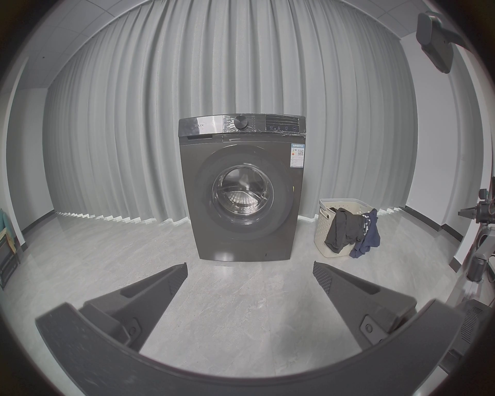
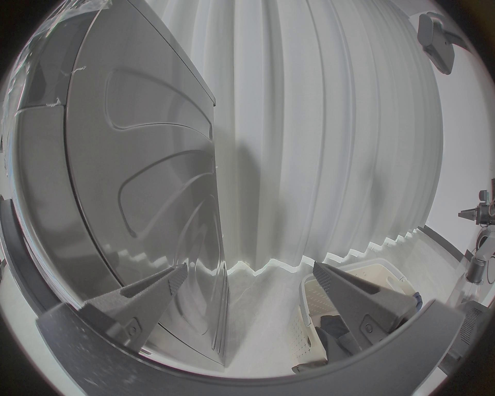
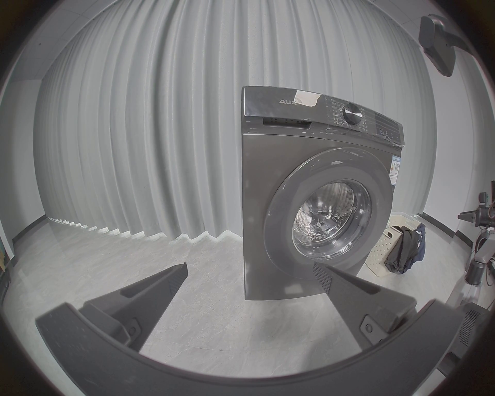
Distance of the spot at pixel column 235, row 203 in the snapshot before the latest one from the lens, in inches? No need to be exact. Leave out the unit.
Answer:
26
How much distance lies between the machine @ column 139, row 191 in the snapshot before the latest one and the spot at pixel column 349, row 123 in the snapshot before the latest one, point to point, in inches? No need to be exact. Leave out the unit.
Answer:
29
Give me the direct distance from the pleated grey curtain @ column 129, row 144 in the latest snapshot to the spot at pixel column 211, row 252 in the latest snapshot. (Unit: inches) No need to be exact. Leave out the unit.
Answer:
38
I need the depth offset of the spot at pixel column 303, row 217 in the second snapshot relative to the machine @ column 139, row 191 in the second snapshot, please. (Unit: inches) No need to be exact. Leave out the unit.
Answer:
21
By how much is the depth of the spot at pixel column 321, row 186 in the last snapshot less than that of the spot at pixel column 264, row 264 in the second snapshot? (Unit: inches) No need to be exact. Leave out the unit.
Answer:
16
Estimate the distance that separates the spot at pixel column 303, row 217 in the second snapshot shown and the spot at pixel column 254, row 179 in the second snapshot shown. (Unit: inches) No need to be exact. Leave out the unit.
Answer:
12
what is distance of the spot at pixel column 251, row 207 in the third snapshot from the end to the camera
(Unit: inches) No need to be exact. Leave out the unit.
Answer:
27
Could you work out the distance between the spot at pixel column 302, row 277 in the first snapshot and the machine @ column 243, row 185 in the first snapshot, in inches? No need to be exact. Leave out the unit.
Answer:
25
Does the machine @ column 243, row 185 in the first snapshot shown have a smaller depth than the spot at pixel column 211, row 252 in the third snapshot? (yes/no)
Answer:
yes
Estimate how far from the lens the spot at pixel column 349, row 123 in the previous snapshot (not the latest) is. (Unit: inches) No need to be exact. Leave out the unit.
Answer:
18
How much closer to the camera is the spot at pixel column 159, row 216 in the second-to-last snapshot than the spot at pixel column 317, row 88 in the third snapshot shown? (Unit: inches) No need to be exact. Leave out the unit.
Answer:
22
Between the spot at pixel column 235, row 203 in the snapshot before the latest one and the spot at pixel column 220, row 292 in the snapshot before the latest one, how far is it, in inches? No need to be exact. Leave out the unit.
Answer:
15
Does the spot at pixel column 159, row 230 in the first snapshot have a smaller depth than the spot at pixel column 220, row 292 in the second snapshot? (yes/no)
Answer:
no
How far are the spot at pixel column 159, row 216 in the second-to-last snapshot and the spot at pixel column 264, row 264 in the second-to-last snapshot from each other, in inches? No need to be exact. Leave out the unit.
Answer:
30
